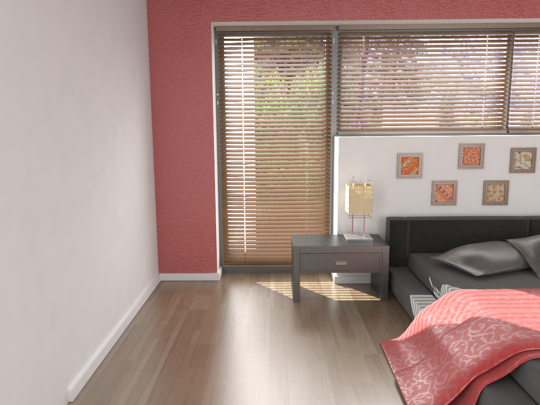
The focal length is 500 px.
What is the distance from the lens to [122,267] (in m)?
3.21

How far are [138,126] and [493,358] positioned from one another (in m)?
2.71

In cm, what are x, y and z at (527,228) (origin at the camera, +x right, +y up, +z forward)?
(199, -20, 385)

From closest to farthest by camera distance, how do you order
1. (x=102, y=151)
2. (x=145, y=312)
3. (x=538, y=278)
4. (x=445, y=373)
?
(x=445, y=373) < (x=102, y=151) < (x=538, y=278) < (x=145, y=312)

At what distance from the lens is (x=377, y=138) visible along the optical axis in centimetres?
394

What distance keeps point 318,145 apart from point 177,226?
137cm

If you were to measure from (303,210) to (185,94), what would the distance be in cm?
138

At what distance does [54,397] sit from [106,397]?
27cm

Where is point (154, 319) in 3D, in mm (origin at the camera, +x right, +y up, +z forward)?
(-784, -794, 3371)

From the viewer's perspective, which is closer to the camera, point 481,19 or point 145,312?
point 145,312

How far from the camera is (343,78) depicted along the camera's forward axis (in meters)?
4.13

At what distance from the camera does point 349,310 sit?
350 cm

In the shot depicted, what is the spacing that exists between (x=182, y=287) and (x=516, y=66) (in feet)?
10.8

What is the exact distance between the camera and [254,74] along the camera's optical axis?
4.14m

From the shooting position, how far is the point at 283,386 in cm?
248

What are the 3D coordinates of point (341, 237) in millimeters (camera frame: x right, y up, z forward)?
(566, -273, 3909)

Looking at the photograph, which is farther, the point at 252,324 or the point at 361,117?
the point at 361,117

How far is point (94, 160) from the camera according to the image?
2723 millimetres

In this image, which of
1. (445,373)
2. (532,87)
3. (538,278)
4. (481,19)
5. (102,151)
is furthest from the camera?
(532,87)

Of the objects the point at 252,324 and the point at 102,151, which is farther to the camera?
the point at 252,324

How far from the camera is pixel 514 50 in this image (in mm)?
4096

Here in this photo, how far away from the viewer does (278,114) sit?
4.25 m

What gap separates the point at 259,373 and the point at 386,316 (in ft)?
3.81
